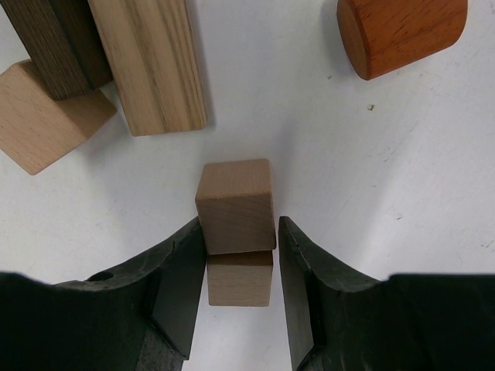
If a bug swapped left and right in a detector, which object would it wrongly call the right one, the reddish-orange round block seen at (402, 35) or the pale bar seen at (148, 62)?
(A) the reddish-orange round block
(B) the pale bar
B
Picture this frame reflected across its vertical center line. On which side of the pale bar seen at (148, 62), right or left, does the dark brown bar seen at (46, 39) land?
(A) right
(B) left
A
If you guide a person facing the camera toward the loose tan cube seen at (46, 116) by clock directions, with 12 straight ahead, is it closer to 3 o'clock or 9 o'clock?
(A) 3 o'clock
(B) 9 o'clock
A
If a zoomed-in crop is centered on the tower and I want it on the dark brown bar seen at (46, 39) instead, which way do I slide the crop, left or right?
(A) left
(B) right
A
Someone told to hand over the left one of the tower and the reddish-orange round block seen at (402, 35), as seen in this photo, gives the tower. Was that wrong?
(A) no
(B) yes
A
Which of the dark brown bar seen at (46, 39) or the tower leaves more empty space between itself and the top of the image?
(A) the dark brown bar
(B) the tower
B
